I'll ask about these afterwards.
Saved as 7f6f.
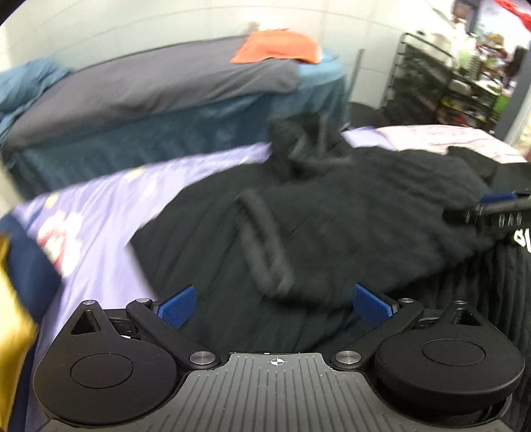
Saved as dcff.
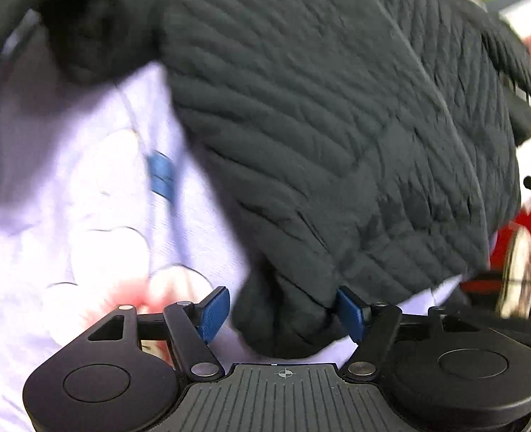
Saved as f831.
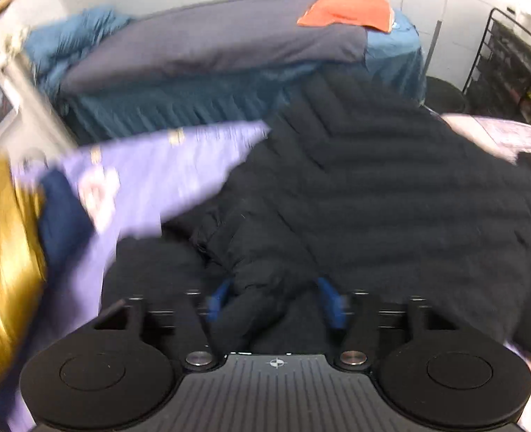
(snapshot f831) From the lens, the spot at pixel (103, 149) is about 505 millimeters away.
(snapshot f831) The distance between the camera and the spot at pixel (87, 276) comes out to 344 millimeters.
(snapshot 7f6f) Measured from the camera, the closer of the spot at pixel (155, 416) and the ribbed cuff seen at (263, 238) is the spot at pixel (155, 416).
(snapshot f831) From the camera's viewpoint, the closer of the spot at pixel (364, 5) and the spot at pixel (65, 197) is the spot at pixel (65, 197).
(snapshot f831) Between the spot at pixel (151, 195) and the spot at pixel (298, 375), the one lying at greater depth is the spot at pixel (151, 195).
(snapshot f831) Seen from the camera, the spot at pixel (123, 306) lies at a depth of 81 millimeters.
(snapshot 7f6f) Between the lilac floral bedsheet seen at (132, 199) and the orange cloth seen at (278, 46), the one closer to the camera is the lilac floral bedsheet.
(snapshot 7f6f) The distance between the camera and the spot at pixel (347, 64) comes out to 1151 millimeters.
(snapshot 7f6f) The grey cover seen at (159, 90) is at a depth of 622 millimeters.
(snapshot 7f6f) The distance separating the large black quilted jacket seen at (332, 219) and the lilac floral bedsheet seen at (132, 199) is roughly 311 millimeters.
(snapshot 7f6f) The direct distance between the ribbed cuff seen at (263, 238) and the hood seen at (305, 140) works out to 196 millimeters.
